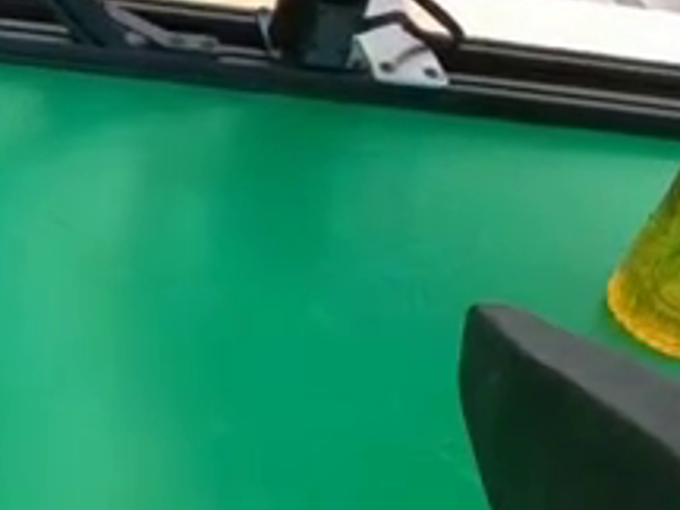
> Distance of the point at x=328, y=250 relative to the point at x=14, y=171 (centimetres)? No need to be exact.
18 cm.
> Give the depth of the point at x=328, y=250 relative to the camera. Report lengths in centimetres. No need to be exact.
56 cm.
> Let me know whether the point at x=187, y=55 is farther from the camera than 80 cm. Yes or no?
No.
